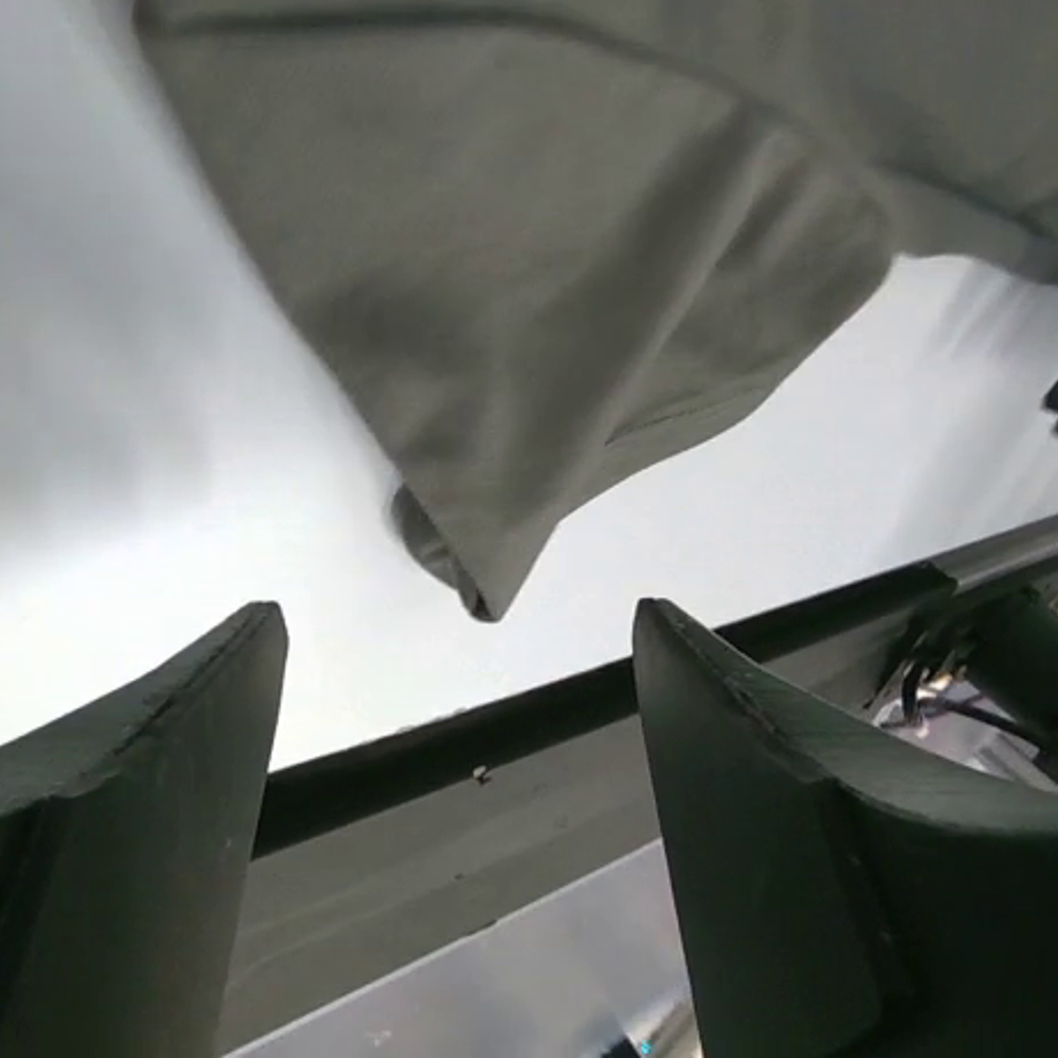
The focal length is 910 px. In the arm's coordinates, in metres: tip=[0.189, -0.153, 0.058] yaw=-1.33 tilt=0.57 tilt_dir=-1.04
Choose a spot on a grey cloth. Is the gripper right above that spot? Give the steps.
Grey cloth: at (562, 201)
Where the gripper would land: (328, 449)
Error right in the image ≈ 0.049 m
Error up in the image ≈ 0.041 m
Image right, in the arm's axes = (cos(yaw), sin(yaw)) = (cos(-1.33), sin(-1.33)) = (0.238, -0.971)
Image up, in the arm's axes = (-sin(yaw), cos(yaw)) = (0.971, 0.238)
Move = error right × image right + error up × image up = 0.049 × (0.238, -0.971) + 0.041 × (0.971, 0.238) = (0.051, -0.038) m
Goal = tip + move = (0.189, -0.153) + (0.051, -0.038) = (0.240, -0.191) m
Length of the move = √(0.051² + (-0.038)²) = 0.064 m
Lined up (within 0.02 m)? 0.064 ≥ 0.02, so no
